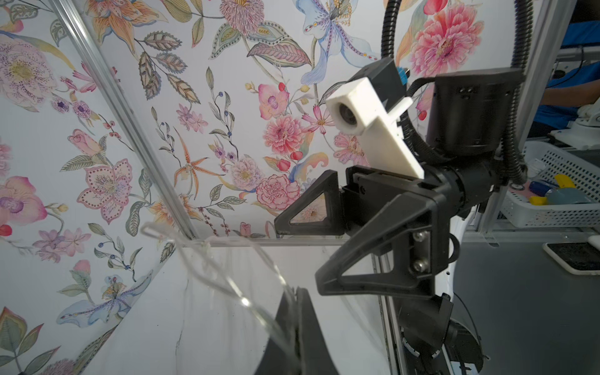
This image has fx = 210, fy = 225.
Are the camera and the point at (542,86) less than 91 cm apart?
yes
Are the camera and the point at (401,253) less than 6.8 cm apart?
no
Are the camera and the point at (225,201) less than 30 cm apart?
no
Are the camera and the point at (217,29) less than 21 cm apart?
no
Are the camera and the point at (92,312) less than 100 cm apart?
yes
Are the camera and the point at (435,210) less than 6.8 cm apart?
no
